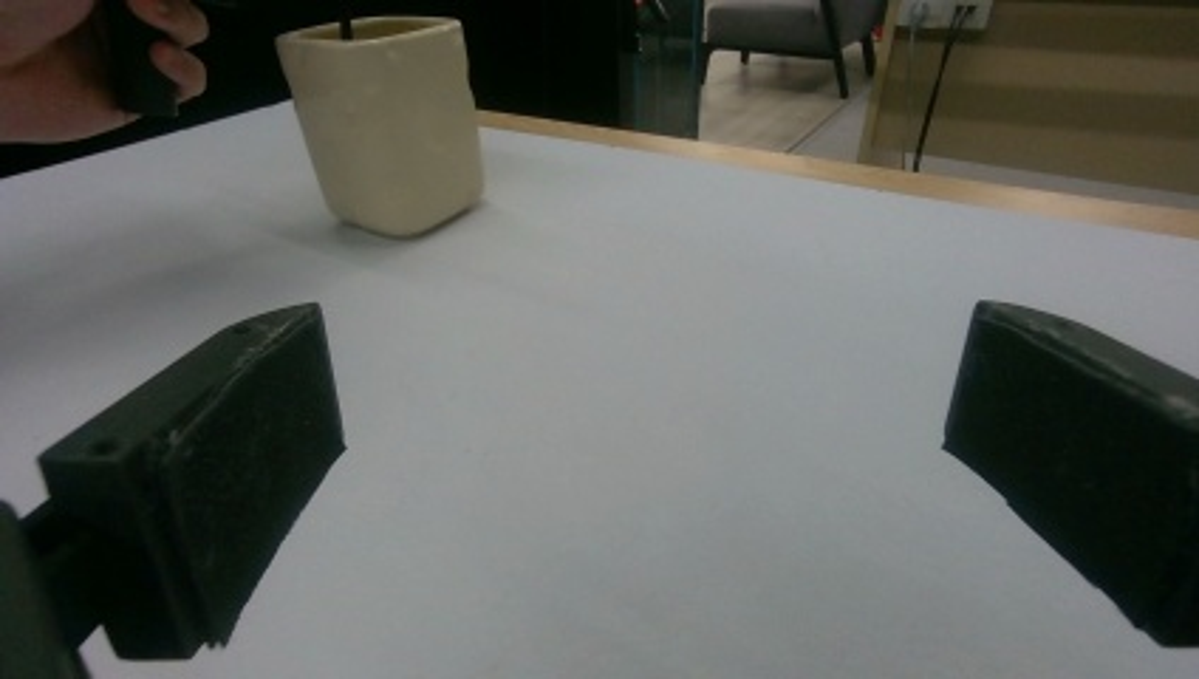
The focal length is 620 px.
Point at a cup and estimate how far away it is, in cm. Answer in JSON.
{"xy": [380, 86], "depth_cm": 30.9}
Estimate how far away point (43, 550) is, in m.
0.054
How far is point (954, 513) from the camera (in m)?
0.186
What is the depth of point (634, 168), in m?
0.447
